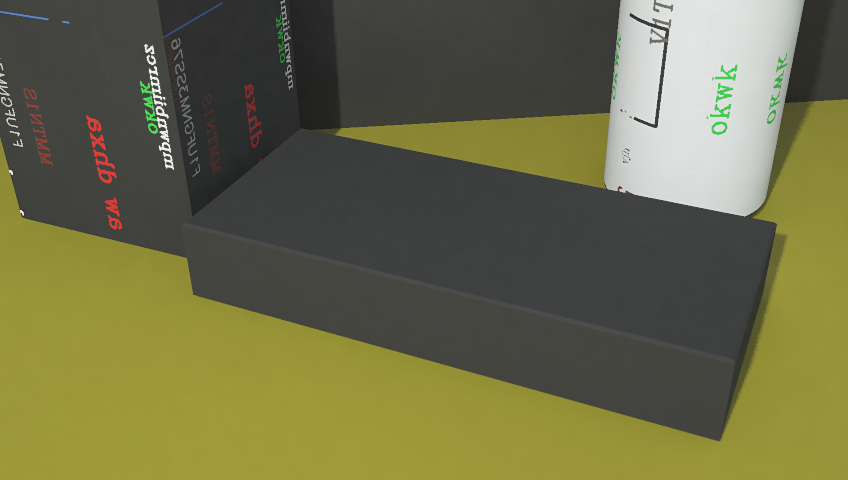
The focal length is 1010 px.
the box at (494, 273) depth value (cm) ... 25.9
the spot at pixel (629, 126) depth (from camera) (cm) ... 31.3
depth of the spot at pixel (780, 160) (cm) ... 36.1
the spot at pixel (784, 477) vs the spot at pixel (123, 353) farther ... spot at pixel (123, 353)
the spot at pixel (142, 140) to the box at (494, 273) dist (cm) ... 11.3
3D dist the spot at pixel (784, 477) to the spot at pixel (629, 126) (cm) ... 12.2
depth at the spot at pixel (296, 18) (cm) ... 36.2
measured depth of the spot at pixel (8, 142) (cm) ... 31.7
